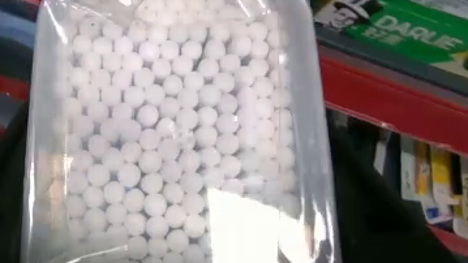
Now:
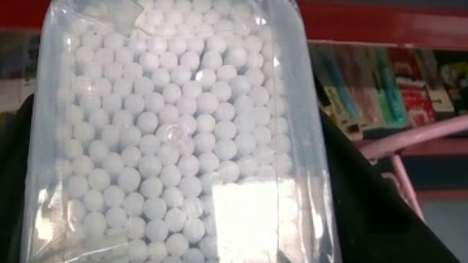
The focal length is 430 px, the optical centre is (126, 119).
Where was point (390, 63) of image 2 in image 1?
out of view
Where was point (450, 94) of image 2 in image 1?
out of view
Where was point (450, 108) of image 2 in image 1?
out of view
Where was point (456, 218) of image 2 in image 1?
out of view
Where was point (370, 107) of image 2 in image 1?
out of view
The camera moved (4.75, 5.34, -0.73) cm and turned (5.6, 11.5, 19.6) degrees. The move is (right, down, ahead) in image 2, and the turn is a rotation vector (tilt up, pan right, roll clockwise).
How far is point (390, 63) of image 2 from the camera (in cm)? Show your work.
In image 1: out of view, so can't triangulate
Estimated depth ≈ 88.6 cm
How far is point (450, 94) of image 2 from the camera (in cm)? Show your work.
In image 1: out of view, so can't triangulate
Estimated depth ≈ 91.0 cm
